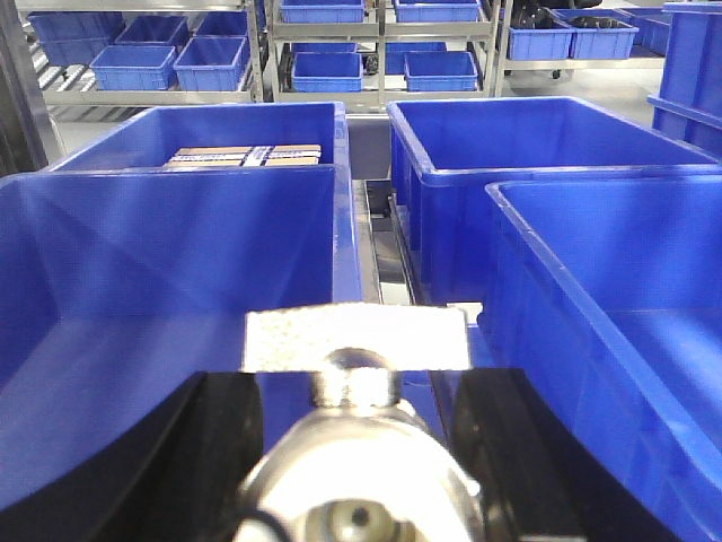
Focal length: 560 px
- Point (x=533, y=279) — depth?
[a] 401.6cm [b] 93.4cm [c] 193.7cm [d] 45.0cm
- d
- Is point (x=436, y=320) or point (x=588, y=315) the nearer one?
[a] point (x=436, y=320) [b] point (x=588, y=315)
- a
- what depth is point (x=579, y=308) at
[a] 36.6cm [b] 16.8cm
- a
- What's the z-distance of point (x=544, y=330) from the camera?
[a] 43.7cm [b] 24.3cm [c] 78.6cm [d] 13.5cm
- a
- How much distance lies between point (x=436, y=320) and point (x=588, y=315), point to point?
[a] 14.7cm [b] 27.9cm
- b
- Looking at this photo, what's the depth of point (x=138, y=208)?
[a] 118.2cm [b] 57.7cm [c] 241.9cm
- b
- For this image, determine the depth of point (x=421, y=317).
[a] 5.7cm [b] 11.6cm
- b
